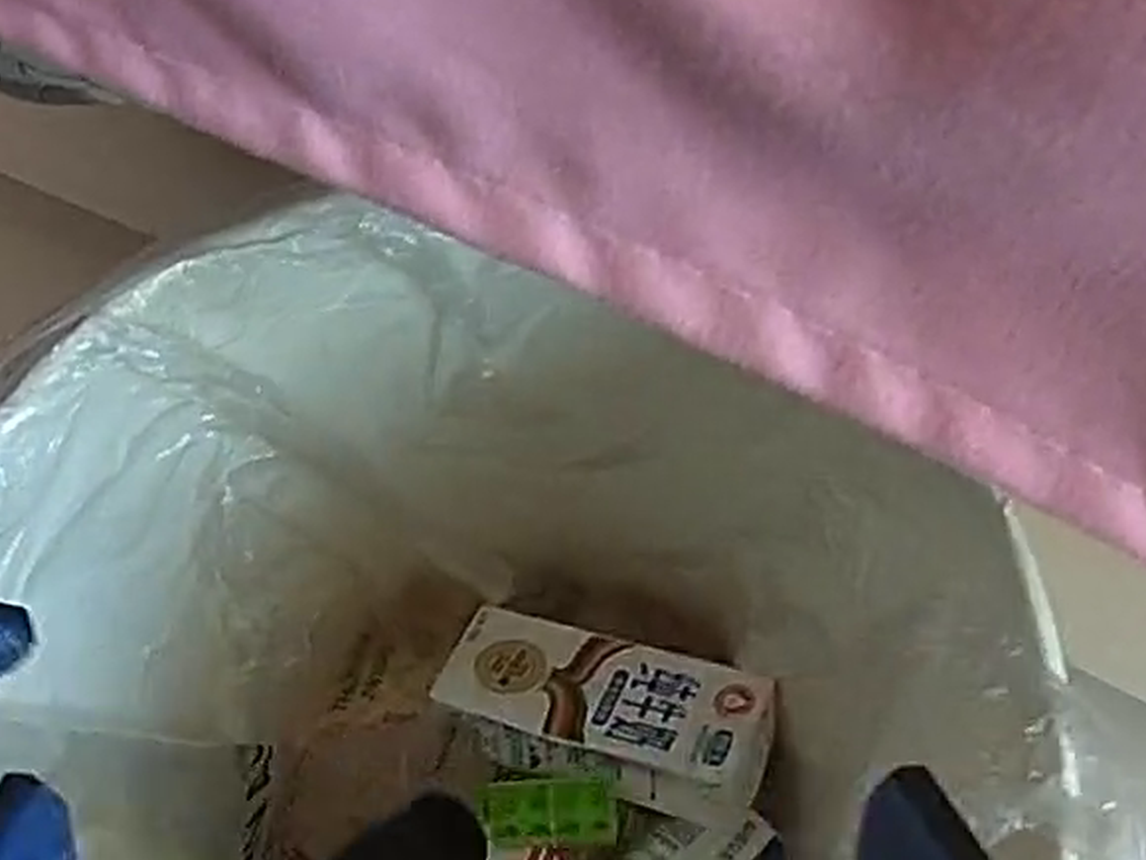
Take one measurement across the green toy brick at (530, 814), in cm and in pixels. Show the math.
Physical span ≈ 5.2 cm
Edges: (479, 814), (619, 814)
Span in pixels = 619 - 479 = 140 px
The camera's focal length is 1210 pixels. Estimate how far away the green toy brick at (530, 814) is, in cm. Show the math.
Distance from the camera = focal length × physical span / span in pixels = 1210 × 5.2 / 140 = 44.9 cm
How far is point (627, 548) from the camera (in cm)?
41.6
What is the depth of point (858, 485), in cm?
26.1
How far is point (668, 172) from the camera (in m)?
0.106
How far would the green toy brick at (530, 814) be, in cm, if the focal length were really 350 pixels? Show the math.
Distance from the camera = focal length × physical span / span in pixels = 350 × 5.2 / 140 = 13.0 cm
